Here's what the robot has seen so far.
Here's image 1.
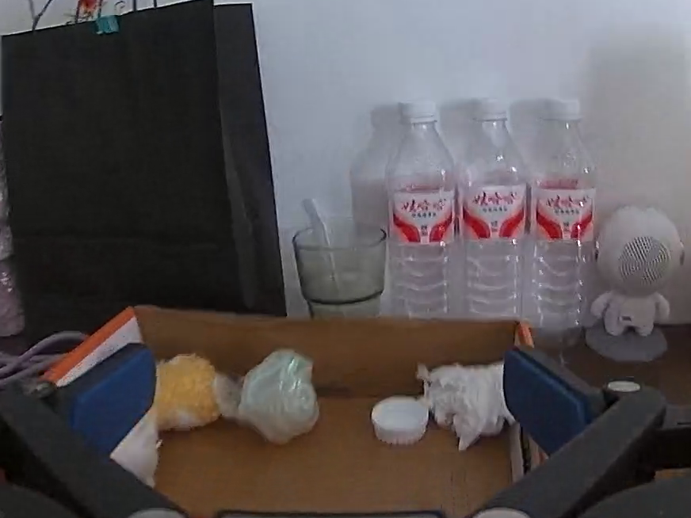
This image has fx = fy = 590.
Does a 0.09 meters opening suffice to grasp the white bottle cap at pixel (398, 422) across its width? Yep.
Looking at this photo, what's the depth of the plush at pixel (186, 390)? 0.411 meters.
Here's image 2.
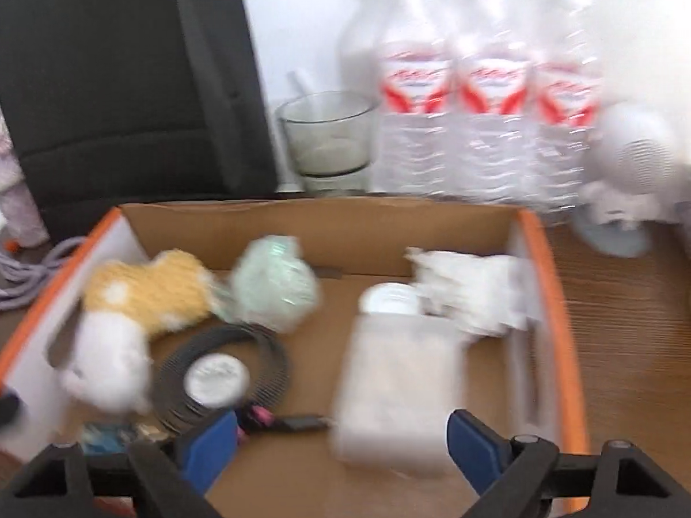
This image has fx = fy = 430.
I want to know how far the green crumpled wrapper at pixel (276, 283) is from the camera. 0.266 meters.
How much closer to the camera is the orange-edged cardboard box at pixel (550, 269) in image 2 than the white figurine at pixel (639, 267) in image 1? 0.228 meters.
